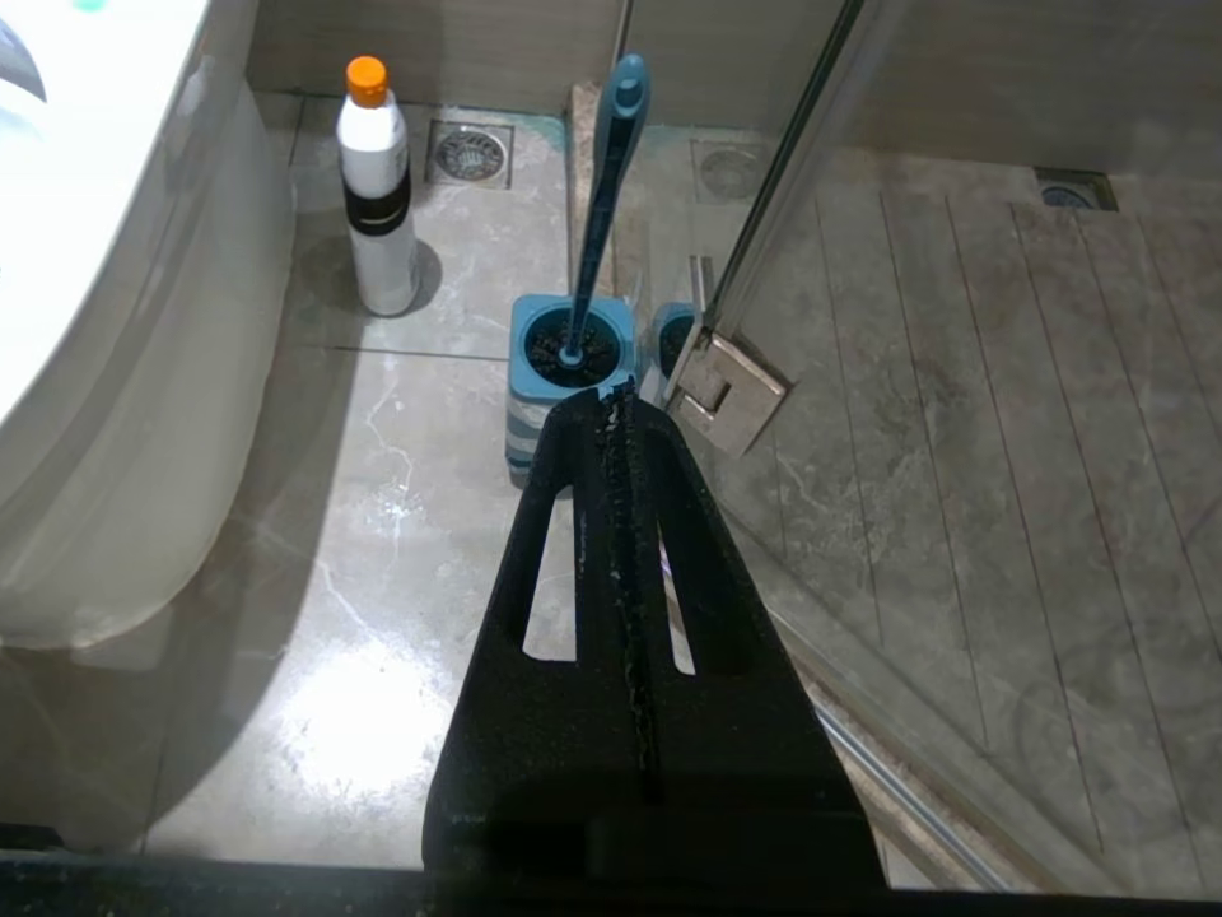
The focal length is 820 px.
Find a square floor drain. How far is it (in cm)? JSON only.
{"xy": [469, 148], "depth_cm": 94.3}
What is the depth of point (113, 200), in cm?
39.1
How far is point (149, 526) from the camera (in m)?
0.584
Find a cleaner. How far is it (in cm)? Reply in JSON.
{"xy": [373, 142], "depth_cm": 65.1}
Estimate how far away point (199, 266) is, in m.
0.587
